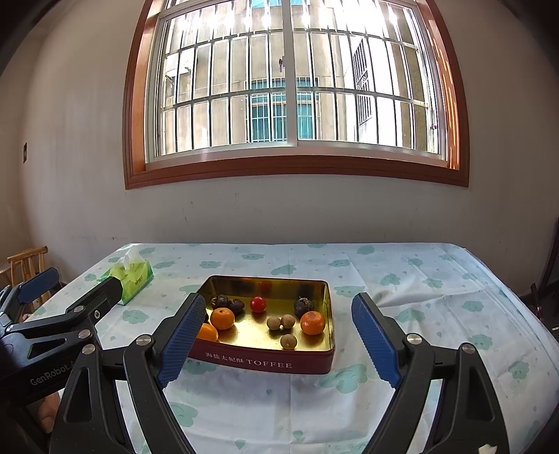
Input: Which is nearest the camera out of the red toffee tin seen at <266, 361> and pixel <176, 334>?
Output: Between the red toffee tin seen at <266, 361> and pixel <176, 334>, the one closer to the camera is pixel <176, 334>.
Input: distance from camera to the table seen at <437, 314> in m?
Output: From the lens, the table seen at <437, 314> is about 0.319 m away.
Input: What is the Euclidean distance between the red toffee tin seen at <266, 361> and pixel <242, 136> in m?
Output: In the real scene, the red toffee tin seen at <266, 361> and pixel <242, 136> are separated by 0.922 m, point to point.
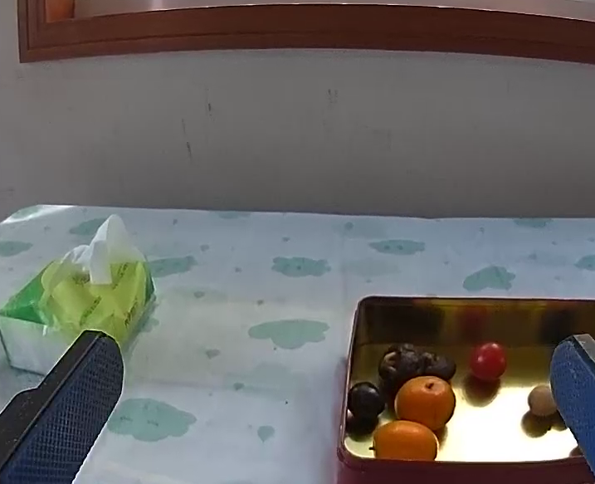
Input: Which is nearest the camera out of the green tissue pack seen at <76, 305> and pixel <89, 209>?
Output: Between the green tissue pack seen at <76, 305> and pixel <89, 209>, the one closer to the camera is the green tissue pack seen at <76, 305>.
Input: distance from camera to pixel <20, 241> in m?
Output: From the lens, pixel <20, 241> is about 0.608 m away.
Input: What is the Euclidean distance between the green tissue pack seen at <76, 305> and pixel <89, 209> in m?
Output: In the real scene, the green tissue pack seen at <76, 305> and pixel <89, 209> are separated by 0.367 m, point to point.
